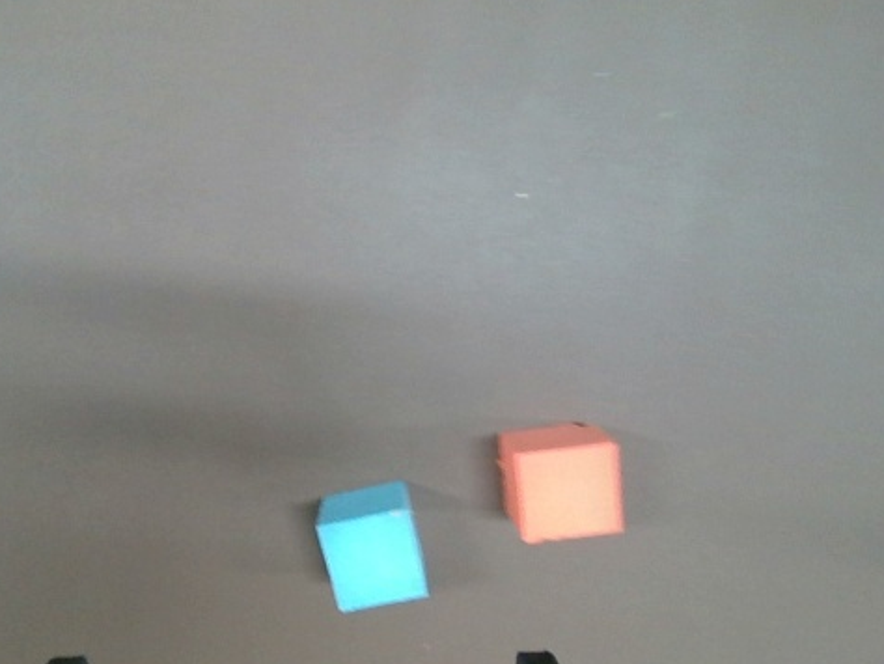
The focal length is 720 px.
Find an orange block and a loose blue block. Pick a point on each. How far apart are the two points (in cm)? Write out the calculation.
Orange block: pixel (560, 485), depth ≈ 44.5 cm
Loose blue block: pixel (370, 547), depth ≈ 46.1 cm
Offset in the image plane ≈ 12.4 cm
Depth offset = 46.1 - 44.5 = 1.6 cm
Total distance = √(offset in the image plane² + depth offset²) = √(12.4² + 1.6²) = 12.5 cm
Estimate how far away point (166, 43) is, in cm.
45.4
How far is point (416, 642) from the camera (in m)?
0.54
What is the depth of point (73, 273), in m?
0.49
